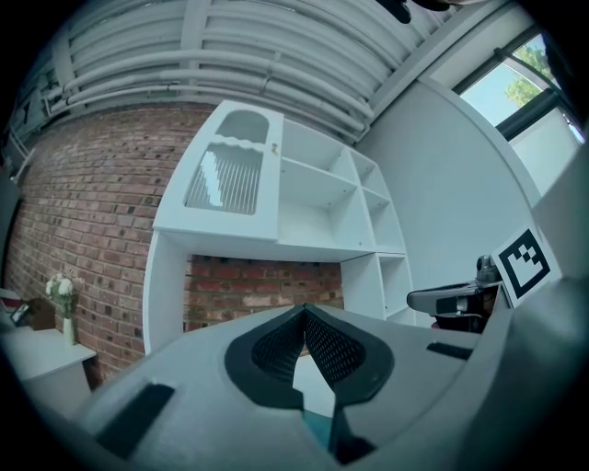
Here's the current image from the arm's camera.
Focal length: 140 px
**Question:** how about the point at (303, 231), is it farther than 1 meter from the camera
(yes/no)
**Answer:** No

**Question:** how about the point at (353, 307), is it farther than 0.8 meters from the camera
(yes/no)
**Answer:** No

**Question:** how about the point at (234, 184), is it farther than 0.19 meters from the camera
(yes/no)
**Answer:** Yes

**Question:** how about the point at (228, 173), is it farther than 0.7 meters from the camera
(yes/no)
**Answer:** No

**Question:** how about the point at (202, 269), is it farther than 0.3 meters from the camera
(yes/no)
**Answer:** Yes

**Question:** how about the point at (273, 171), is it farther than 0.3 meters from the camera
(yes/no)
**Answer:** Yes

